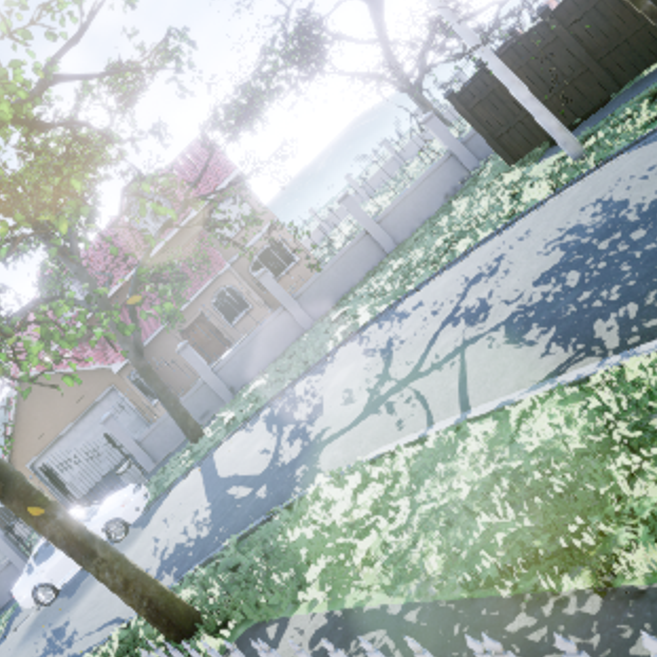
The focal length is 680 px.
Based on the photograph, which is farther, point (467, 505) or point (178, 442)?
point (178, 442)

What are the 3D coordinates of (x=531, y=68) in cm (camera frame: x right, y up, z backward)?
(476, 633, -1685)

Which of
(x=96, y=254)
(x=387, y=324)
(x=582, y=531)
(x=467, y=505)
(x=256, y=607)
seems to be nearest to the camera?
(x=582, y=531)

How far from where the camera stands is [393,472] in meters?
8.99

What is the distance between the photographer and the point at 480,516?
6647mm

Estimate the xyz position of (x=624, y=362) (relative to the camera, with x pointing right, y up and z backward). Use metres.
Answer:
(2.73, -0.28, -6.98)

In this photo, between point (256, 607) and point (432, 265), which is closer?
point (256, 607)

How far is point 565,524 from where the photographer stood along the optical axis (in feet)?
18.7

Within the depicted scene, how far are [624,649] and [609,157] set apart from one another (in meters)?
10.7

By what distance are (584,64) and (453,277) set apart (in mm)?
6233

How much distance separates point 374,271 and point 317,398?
24.6 feet

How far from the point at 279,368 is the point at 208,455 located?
10.7 ft

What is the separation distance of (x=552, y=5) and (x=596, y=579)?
24.1m

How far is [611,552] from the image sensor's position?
5.12 m

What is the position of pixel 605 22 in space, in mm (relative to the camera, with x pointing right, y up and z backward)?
(5962, 6818, -15591)

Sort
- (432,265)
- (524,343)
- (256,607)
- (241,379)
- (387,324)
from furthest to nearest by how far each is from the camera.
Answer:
(241,379) → (432,265) → (387,324) → (524,343) → (256,607)

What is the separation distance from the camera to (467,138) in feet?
73.4

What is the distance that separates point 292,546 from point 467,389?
122 inches

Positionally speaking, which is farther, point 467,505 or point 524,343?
point 524,343

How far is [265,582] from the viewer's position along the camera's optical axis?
8.81 metres

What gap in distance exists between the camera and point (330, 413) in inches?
521

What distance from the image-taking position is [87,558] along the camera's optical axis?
349 inches

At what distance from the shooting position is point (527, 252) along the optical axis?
485 inches
